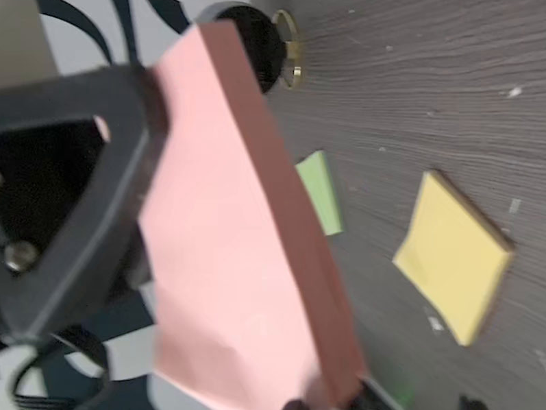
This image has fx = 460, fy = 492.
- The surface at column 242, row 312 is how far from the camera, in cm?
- About 10.8 cm
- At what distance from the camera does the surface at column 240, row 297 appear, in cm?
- About 10.8 cm
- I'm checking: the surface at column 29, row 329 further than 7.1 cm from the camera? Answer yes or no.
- Yes
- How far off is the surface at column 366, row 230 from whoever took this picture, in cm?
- About 40.1 cm
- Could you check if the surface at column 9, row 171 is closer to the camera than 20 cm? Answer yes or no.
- Yes
